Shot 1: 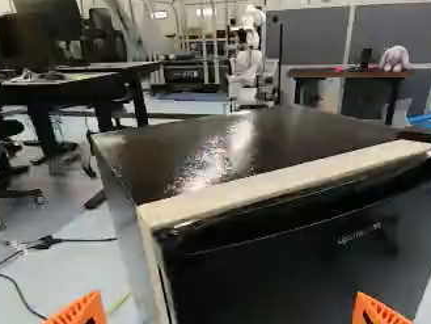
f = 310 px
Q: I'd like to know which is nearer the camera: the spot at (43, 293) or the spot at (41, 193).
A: spot at (43, 293)
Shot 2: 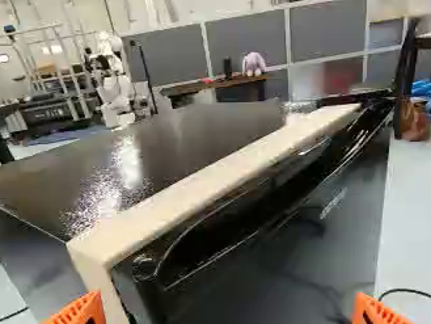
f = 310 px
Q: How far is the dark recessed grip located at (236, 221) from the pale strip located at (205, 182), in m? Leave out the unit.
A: 0.06
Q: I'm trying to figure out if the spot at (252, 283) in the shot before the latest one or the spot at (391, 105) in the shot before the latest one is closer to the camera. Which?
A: spot at (252, 283) in the shot before the latest one
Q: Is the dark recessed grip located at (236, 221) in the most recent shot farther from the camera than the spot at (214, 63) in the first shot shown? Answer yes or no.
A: no
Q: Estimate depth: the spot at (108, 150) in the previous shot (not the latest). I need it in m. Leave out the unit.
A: 0.51
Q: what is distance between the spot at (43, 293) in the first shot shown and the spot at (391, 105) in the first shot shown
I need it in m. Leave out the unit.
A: 3.15
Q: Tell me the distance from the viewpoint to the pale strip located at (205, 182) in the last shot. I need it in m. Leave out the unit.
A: 0.27
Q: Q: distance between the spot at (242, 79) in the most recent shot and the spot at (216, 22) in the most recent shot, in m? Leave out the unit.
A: 0.65
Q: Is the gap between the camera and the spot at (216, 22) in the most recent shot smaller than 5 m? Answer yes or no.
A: yes
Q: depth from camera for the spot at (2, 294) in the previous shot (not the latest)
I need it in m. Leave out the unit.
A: 1.33
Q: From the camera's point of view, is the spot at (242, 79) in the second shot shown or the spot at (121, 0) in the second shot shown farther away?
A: spot at (121, 0) in the second shot shown
